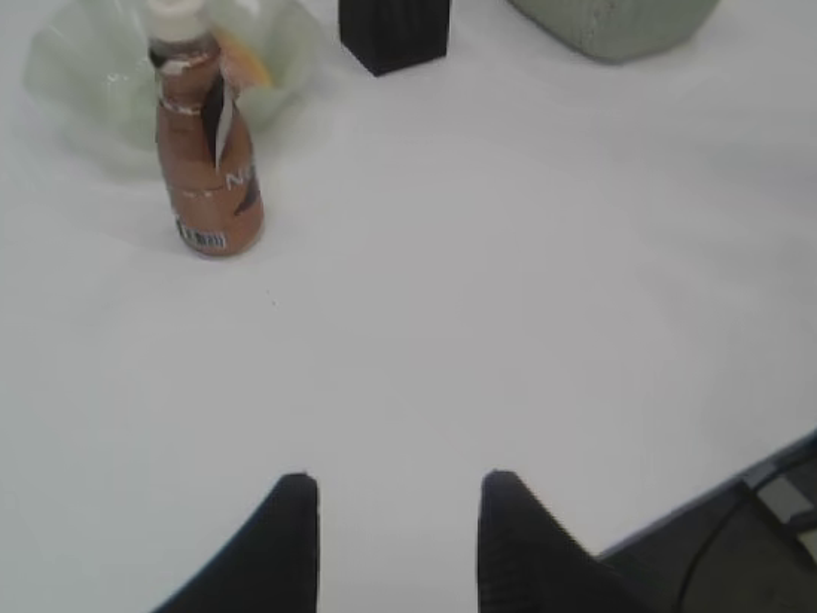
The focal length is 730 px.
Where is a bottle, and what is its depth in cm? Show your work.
Location: (204, 148)
Endpoints: (156, 133), (241, 118)
Apparent size = √((241 - 156)² + (133 - 118)²) = 86 px
Actual size ≈ 5.0 cm
Depth = focal length · actual size / apparent size = 730 · 5.0 / 86 = 42.4 cm
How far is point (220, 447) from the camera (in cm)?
40.7
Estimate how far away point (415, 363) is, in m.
0.443
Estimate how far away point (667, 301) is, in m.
0.475
